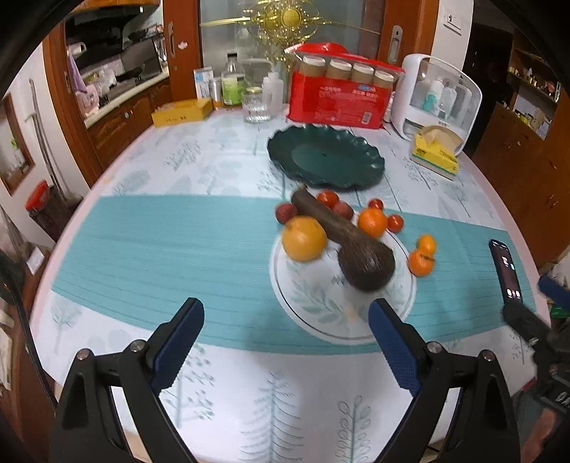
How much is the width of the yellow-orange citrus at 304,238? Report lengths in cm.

roughly 5.2cm

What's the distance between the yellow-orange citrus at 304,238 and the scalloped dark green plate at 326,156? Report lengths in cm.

About 25.2cm.

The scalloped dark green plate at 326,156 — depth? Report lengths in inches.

16.5in or so.

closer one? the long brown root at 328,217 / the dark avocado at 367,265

The dark avocado is nearer.

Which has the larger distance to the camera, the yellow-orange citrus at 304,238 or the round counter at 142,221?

The round counter is more distant.

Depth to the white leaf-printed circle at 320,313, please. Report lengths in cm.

The depth is 23.6cm.

